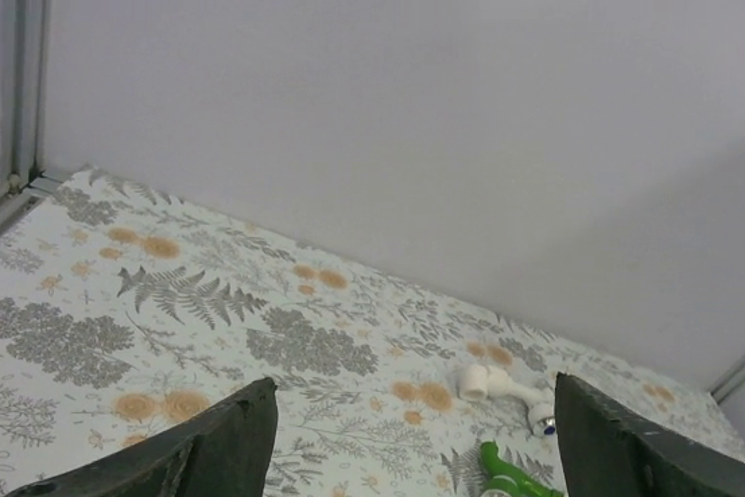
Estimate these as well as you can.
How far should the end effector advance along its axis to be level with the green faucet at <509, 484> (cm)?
13.6 centimeters
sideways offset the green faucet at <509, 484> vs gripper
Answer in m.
0.088 meters to the right
